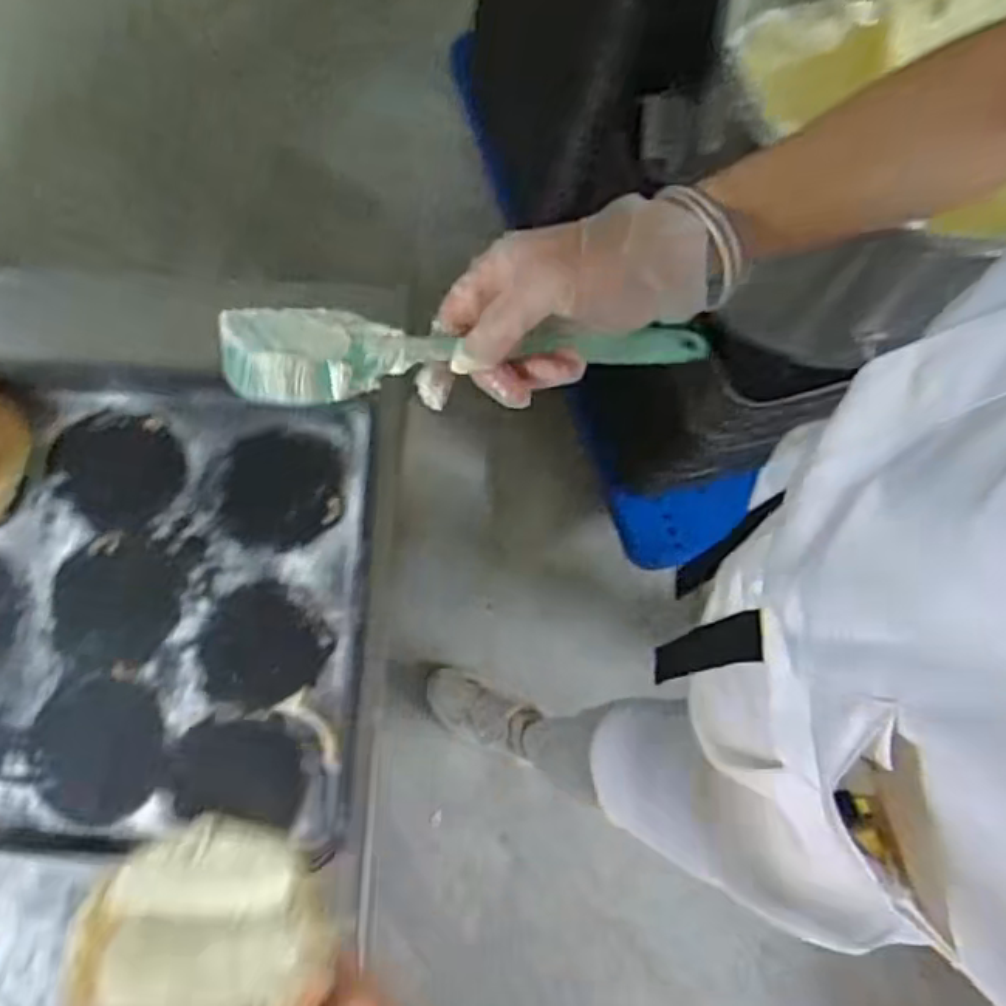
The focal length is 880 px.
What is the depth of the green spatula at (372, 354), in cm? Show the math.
Edge pixels: (220, 357), (706, 357)
True size ~ 25.4 cm
Size in pixels = 706 - 220 = 486 px
Distance = focal length * true size / size in pixels = 880 * 25.4 / 486 = 46.0 cm
